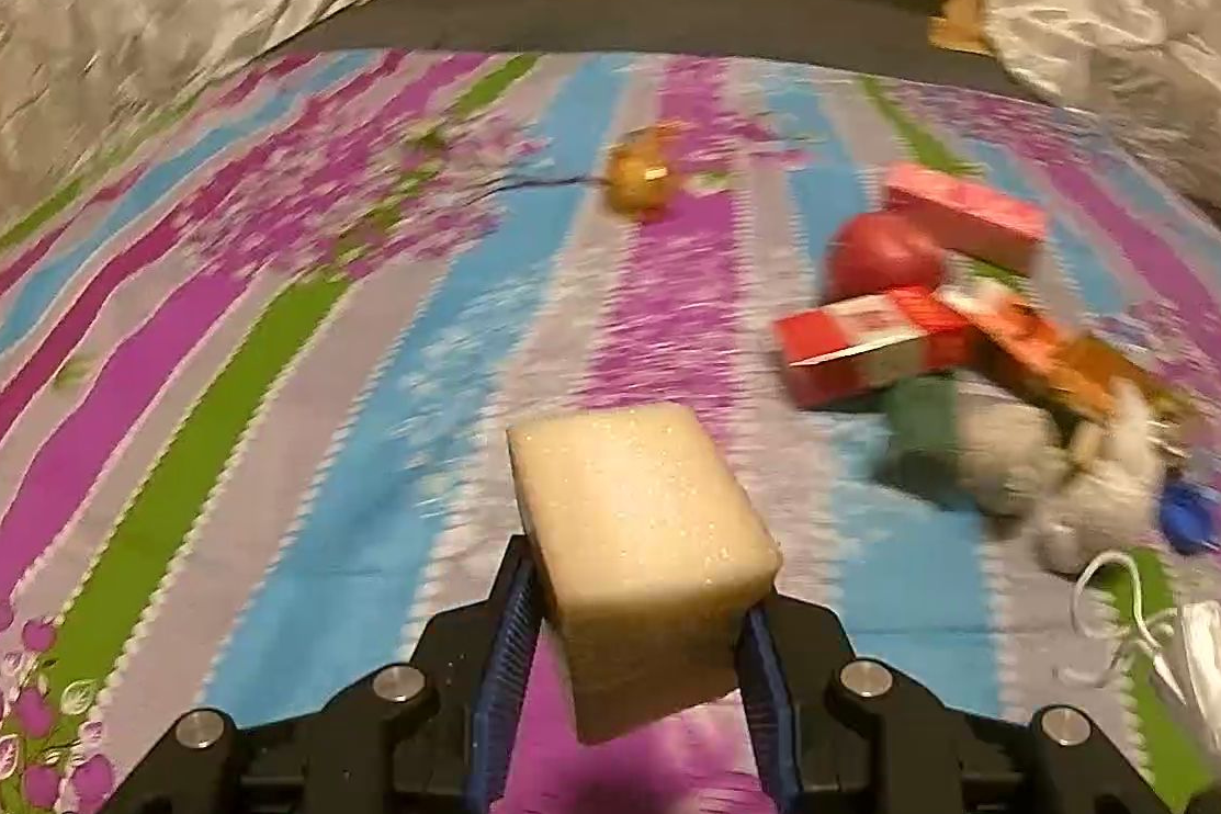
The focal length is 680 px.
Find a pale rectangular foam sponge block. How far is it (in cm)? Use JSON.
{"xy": [643, 515], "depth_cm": 9.3}
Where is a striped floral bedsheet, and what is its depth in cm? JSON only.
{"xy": [213, 372], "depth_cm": 33.2}
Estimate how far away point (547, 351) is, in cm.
35.2
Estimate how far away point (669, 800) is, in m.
0.187
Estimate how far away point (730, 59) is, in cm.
82.1
